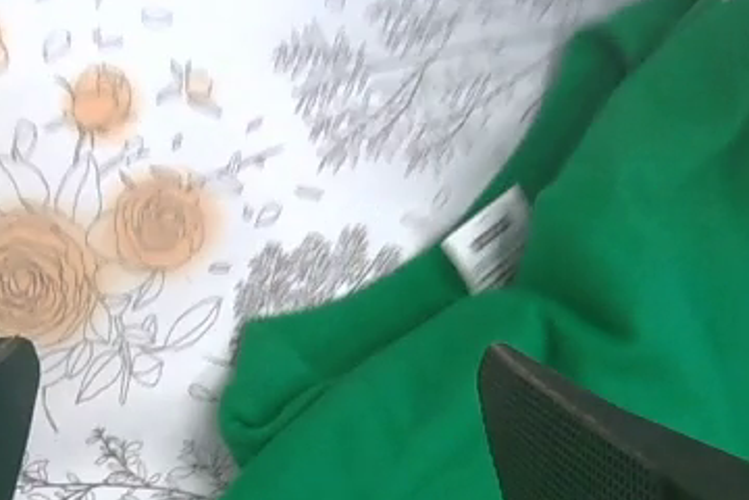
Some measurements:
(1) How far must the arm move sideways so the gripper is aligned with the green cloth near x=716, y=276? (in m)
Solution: 0.153 m to the right
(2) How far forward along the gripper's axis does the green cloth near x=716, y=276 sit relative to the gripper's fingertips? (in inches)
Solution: about 3.5 in
